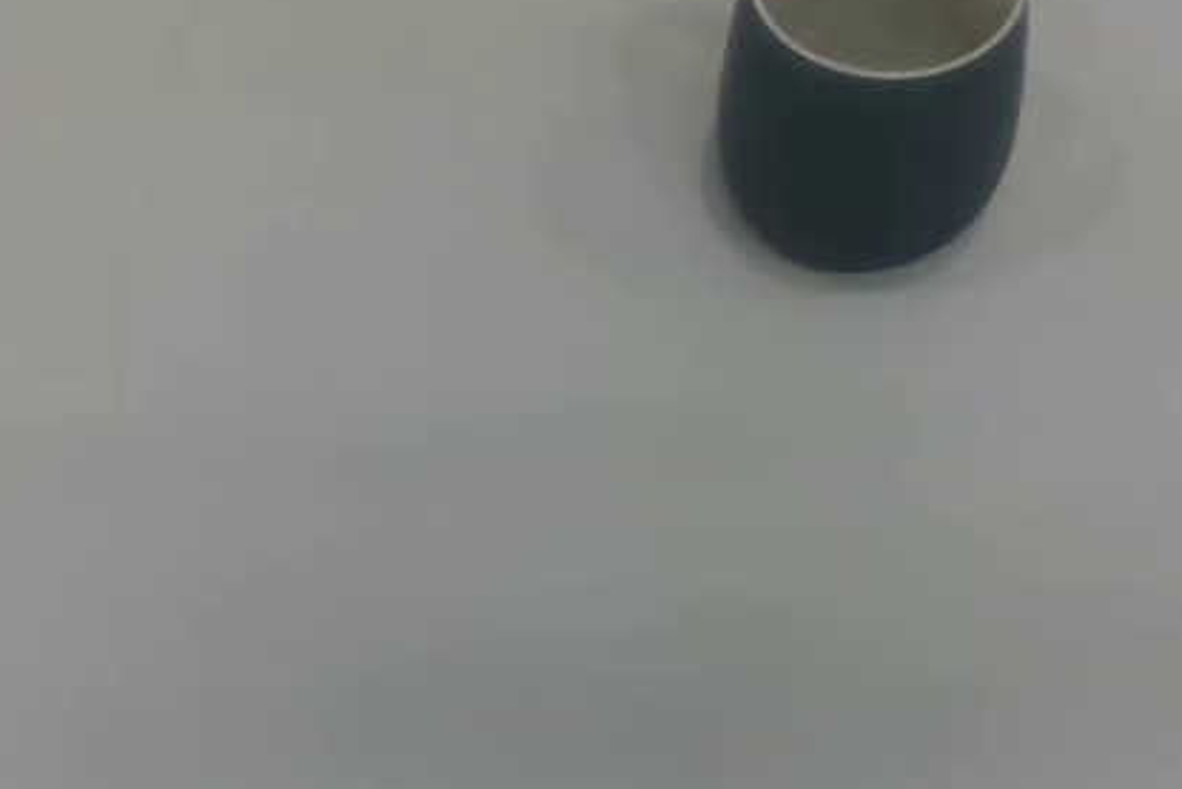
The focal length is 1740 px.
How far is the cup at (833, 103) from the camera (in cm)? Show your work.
True span ≈ 8.8 cm
Edge pixels: (719, 103), (1018, 103)
Span in pixels = 1018 − 719 = 299 px
Depth = focal length × true span ÷ span in pixels = 1740 × 8.8 ÷ 299 = 51.2 cm
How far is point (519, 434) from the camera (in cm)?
53.4
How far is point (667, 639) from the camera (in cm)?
50.3
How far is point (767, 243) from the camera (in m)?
0.56
